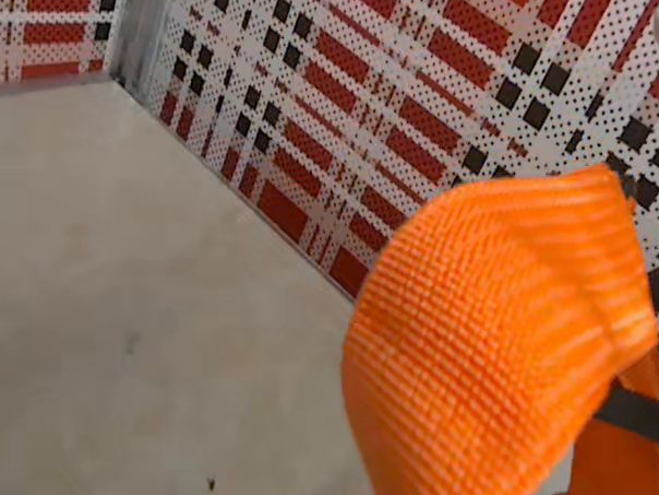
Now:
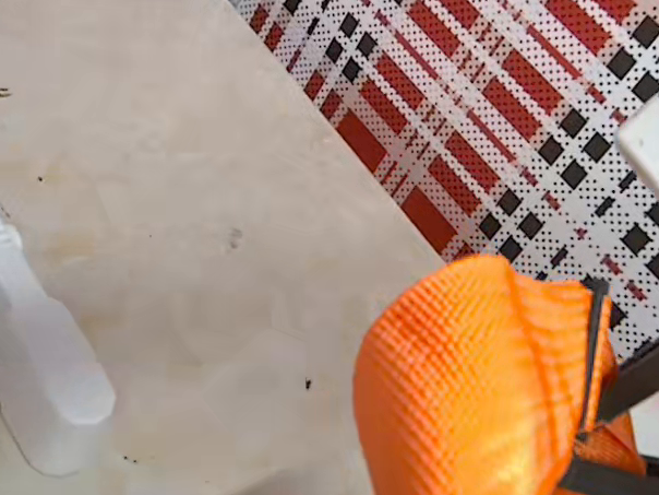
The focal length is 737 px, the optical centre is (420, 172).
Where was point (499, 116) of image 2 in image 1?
[405, 164]
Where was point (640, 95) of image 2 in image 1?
[533, 118]
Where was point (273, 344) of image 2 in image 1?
[174, 448]
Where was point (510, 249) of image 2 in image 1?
hidden
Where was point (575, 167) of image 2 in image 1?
hidden
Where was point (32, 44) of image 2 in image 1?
out of view
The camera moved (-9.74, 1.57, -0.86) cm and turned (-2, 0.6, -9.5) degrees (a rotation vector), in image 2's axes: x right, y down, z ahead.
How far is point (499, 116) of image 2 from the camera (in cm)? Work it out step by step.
Same point in image 1: (405, 164)
Lens distortion: small
With the camera's turn undone = (405, 164) rotated by (2, -0.6, 9.5) degrees = (401, 135)
Parallax in x = 401 - 499 = -98 px
Pixels from centre = 401 - 420 = -19 px
Depth = (focal length * move right - pixels from centre * move ahead) / parallax = (737 * (-9.74) - (-19) * (-0.86)) / (-98) = (-7178.38 - 16.34) / (-98) = -7194.72 / (-98) = 73.4 cm
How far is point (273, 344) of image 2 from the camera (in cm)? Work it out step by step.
Same point in image 1: (174, 448)
Lens distortion: small, but non-square pixels can throw off triangulation
Depth: about 52.0 cm
